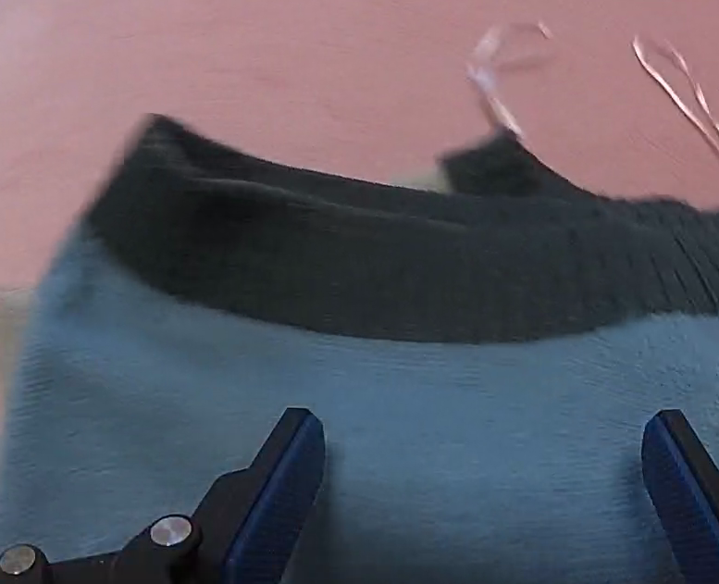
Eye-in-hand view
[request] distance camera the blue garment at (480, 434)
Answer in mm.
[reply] 127 millimetres
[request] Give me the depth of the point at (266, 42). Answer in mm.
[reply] 209 millimetres
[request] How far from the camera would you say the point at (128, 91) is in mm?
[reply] 205 millimetres
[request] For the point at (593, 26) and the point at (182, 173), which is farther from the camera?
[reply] the point at (593, 26)
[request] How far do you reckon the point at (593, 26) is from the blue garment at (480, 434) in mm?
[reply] 180 millimetres
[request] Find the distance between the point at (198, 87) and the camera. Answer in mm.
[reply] 203 millimetres
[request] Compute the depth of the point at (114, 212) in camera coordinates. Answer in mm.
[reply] 161 millimetres
